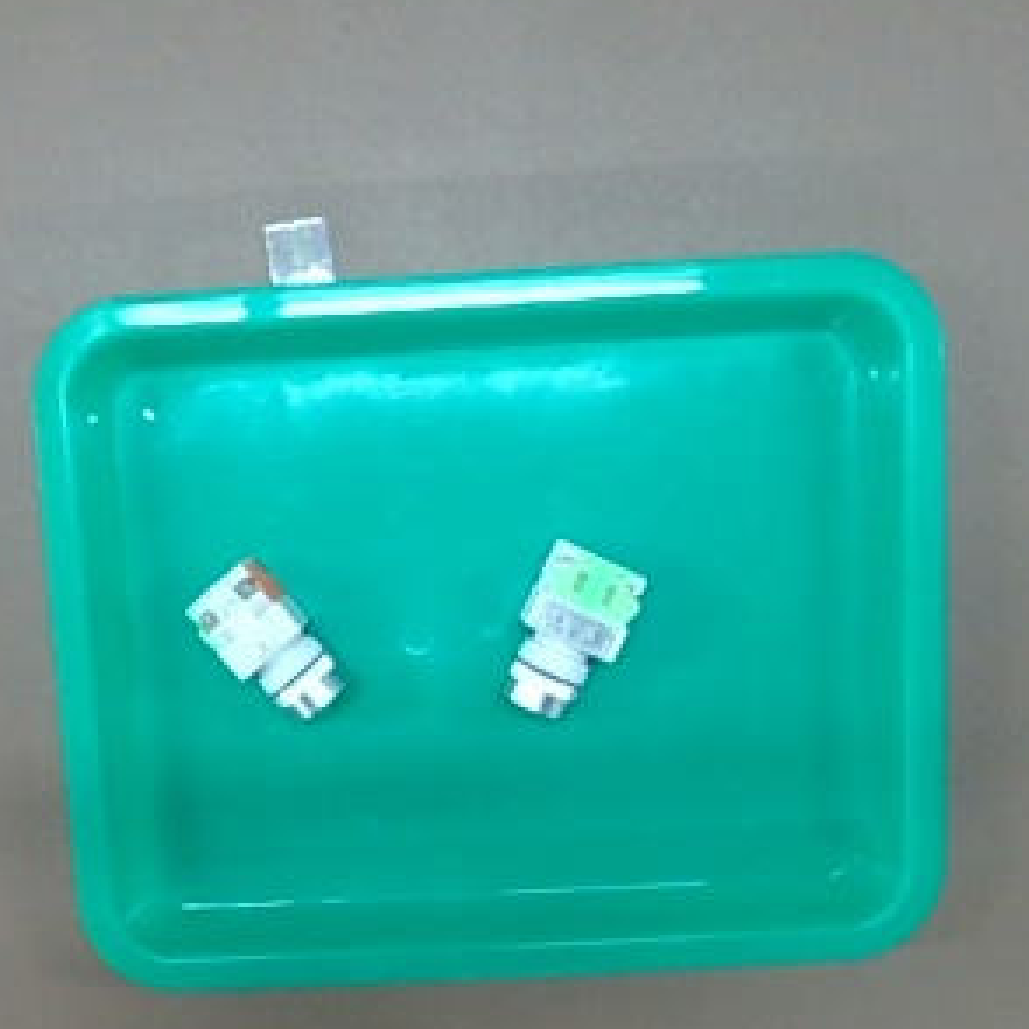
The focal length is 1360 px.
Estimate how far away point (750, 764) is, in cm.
53.7
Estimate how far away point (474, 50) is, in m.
0.503
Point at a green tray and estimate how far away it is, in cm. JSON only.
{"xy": [712, 421], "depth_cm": 51.9}
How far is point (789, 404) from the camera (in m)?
0.517
